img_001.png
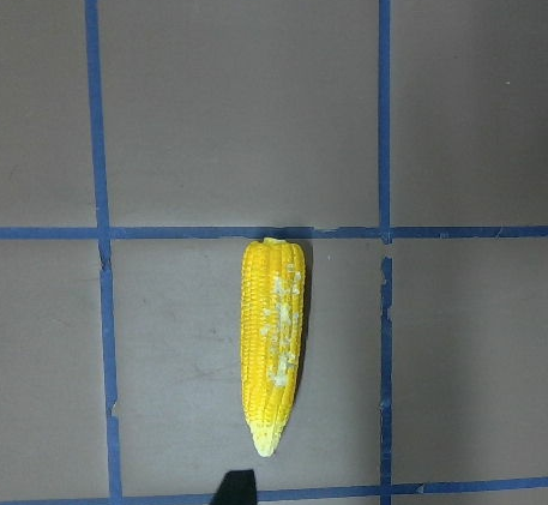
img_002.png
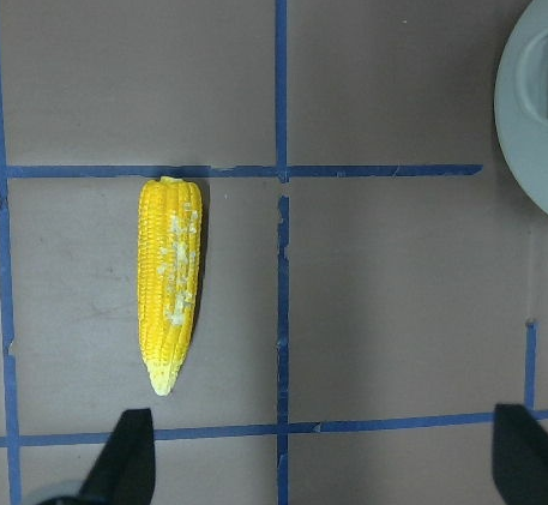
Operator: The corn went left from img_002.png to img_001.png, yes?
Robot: No.
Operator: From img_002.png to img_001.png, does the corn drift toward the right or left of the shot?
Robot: Right.
